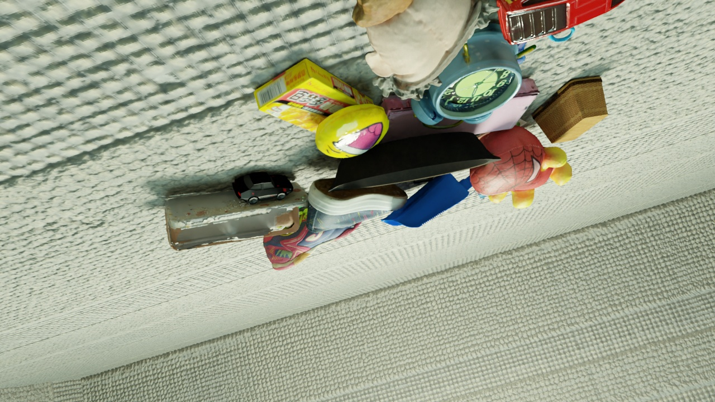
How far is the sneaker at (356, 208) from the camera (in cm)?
86.8
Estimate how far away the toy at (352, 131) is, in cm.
61.8
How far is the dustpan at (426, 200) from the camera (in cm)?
99.7
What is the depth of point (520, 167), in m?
0.81
